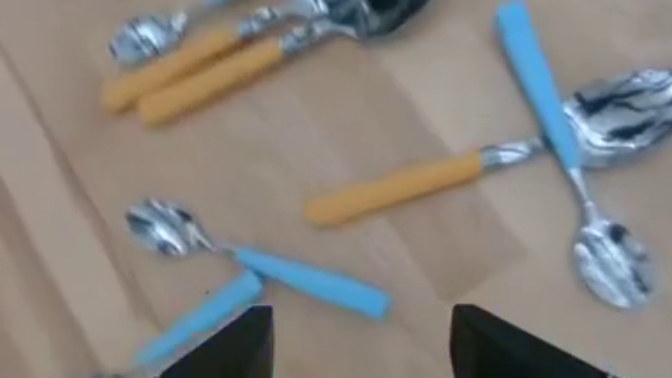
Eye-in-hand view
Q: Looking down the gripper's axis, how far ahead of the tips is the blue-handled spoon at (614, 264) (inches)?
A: ~5.6 in
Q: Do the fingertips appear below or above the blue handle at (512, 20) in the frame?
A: below
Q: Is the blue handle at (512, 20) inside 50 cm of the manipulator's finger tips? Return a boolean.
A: true
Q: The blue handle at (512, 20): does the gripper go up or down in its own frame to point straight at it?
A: up
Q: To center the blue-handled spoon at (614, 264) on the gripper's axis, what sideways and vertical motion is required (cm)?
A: right 13.1 cm / down 5.0 cm
